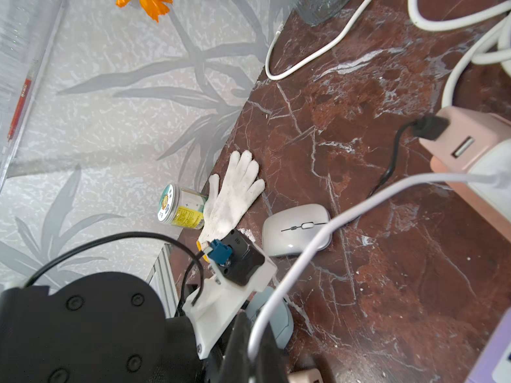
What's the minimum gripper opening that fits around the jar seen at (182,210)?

about 3.7 inches

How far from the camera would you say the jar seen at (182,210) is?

about 17.7 inches

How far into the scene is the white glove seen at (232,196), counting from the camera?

about 16.8 inches

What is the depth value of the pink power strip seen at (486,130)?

about 5.3 inches

